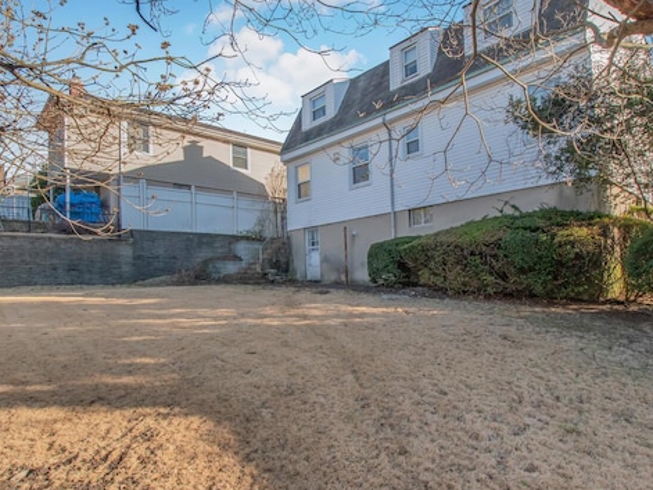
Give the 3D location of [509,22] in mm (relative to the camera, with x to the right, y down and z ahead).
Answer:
(4513, -5446, 10544)

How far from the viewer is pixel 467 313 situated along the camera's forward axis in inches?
268

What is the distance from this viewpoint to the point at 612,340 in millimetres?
5198

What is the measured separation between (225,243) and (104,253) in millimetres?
4496

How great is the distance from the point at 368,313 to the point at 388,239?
207 inches

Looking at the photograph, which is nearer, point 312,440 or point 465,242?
point 312,440

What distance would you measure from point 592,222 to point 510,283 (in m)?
1.75

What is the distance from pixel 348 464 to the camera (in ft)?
8.64

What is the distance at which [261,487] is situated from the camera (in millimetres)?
2418

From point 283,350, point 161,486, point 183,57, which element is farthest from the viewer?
point 283,350

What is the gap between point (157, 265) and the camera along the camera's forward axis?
16.3 m

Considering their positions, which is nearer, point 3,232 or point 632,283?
point 632,283

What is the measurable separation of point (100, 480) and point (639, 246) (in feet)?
25.1

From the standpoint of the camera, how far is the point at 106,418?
129 inches

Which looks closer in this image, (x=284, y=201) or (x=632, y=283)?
(x=632, y=283)

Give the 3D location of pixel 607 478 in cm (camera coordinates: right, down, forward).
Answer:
(165, 136, 241)

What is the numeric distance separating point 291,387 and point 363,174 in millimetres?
10599

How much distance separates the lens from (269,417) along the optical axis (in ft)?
10.7

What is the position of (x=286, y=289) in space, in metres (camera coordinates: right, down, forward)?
(-1.08, 1.23, 11.95)

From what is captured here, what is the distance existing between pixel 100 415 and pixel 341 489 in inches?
78.8

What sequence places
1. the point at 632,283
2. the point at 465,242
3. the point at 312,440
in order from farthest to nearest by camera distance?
the point at 465,242, the point at 632,283, the point at 312,440

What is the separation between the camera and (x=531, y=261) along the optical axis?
24.2ft

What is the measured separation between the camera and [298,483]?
246cm
